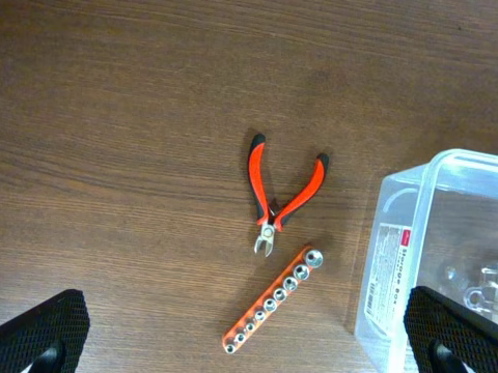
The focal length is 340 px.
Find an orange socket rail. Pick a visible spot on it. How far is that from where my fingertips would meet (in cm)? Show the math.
Where the fingertips would meet: pixel (245, 306), depth ≈ 9.5 cm
Orange socket rail: pixel (306, 262), depth ≈ 30.8 cm
Ahead = object depth - fingertip depth = 30.8 - 9.5 = 21.3 cm
Right of the fingertips ≈ 5.3 cm
Down from the fingertips ≈ 3.5 cm
Total distance = sqrt(ahead^2 + right^2 + down^2) = sqrt(21.3^2 + 5.3^2 + 3.5^2) = 22.2 cm
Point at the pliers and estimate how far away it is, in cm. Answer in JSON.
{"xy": [272, 222], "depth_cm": 31.1}
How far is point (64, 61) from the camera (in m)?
0.315
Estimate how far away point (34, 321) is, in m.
0.073
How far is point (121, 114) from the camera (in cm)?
31.6
